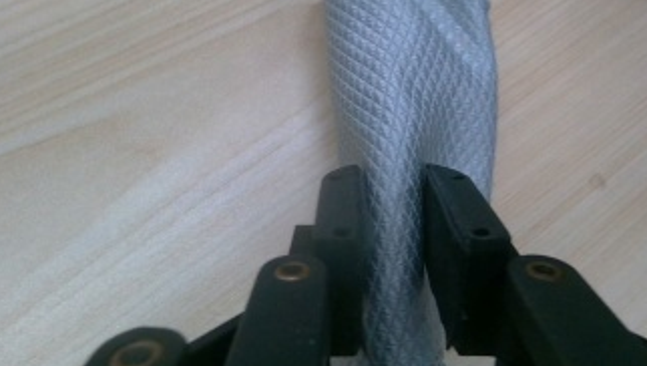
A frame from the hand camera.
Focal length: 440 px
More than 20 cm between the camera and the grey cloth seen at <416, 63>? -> no
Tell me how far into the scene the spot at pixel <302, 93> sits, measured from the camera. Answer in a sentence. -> I'd say 14.7 cm.
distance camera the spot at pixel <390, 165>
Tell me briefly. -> Roughly 9.5 cm.
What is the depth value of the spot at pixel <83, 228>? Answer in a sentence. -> The spot at pixel <83, 228> sits about 13.1 cm away.
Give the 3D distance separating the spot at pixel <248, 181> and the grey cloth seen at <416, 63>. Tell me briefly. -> Somewhere around 6.6 cm.
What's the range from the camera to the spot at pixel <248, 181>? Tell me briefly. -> 13.9 cm, roughly.
